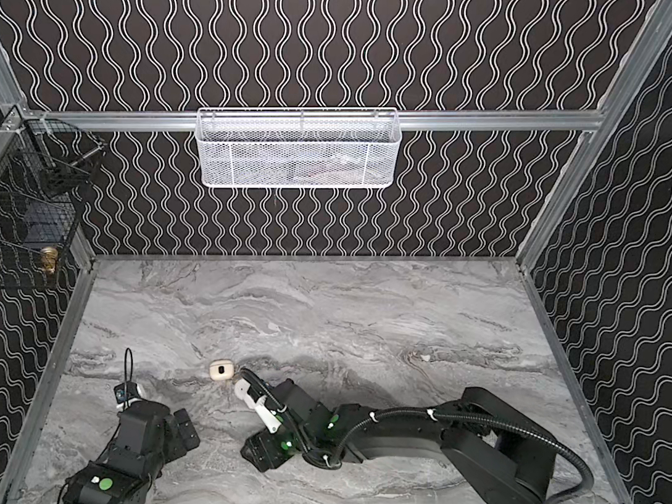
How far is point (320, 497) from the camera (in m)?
0.852
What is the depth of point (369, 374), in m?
1.014
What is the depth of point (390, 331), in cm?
108.6
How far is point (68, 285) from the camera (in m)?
1.199
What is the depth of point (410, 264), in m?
1.224
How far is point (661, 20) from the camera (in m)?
0.787
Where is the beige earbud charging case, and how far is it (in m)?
(219, 371), 0.992 m
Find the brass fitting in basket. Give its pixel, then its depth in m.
(49, 253), 0.833 m
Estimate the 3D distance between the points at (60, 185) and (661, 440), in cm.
122.2
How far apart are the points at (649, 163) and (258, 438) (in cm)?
86.6
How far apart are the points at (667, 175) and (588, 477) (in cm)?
63.8
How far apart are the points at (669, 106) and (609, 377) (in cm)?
50.8
